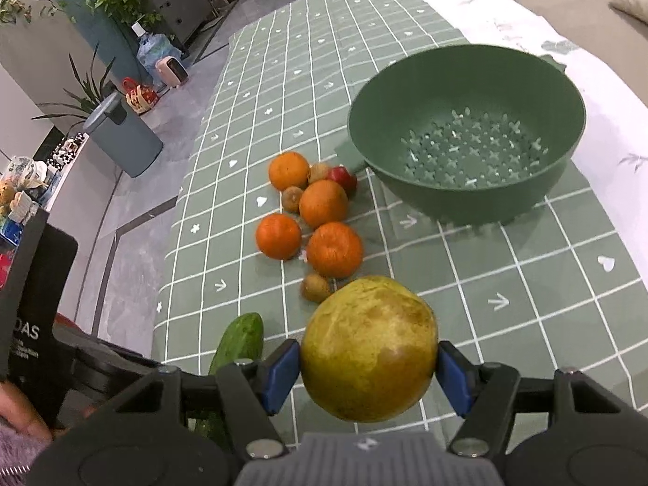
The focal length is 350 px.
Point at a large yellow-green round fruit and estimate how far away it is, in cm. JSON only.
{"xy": [369, 342], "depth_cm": 11.2}
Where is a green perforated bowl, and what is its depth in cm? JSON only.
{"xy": [471, 132], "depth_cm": 33.4}
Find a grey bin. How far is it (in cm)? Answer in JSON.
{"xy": [112, 125], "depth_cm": 116.0}
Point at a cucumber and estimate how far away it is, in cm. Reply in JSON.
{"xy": [242, 340], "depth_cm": 25.6}
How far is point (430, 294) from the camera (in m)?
0.27
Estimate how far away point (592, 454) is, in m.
0.05
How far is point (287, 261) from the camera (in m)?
0.32
